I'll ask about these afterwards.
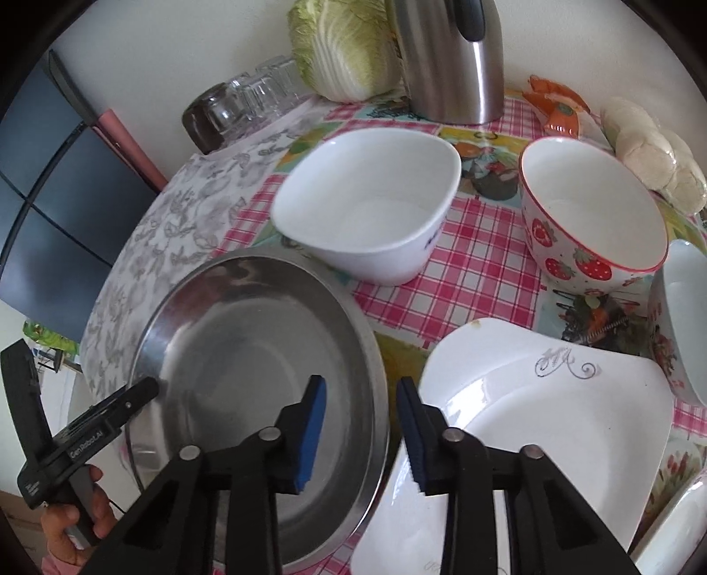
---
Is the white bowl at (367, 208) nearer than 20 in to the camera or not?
Yes.

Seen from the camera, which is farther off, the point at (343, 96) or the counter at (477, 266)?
point at (343, 96)

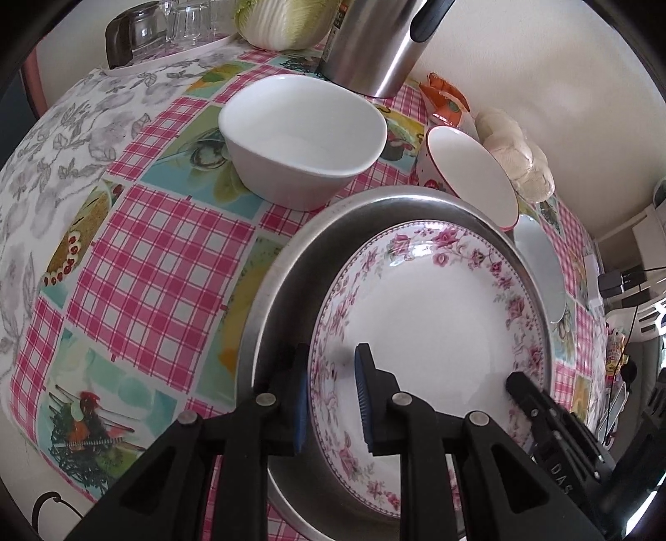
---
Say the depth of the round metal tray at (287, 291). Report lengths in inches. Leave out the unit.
4.1

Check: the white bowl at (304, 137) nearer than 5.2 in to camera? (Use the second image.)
No.

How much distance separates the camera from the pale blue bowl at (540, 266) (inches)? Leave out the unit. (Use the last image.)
8.8

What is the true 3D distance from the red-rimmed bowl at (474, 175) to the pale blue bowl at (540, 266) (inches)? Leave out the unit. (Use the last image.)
5.2

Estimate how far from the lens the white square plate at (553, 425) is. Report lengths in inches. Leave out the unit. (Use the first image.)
4.5

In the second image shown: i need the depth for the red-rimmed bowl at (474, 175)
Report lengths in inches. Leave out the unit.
8.7

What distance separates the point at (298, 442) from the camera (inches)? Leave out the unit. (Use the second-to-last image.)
3.0

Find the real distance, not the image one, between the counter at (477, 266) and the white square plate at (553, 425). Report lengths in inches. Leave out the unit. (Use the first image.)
4.5

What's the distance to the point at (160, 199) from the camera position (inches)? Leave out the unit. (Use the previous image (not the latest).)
15.7

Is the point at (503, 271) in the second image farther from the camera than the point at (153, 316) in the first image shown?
No.

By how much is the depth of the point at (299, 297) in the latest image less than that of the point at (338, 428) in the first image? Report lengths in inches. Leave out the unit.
1.8

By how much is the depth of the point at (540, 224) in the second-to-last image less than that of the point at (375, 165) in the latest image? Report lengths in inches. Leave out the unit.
4.5

